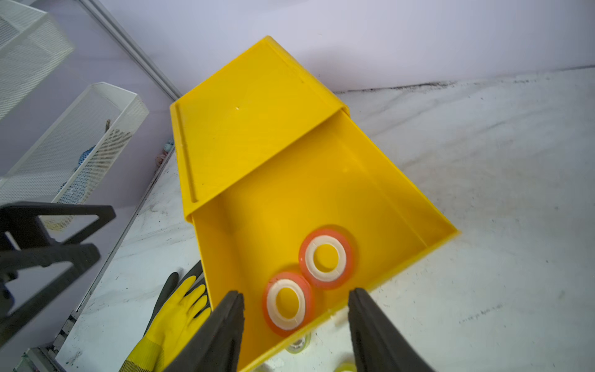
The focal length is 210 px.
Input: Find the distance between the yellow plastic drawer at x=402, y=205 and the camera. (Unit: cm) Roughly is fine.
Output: 19 centimetres
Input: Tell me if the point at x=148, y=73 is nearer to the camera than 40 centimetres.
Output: Nope
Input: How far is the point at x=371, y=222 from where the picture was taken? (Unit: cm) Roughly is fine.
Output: 21 centimetres
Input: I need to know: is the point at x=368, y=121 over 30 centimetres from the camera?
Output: Yep
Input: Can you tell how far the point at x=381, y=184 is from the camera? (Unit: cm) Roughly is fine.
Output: 21 centimetres
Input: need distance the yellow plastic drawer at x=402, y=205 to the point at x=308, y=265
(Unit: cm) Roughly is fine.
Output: 10 centimetres
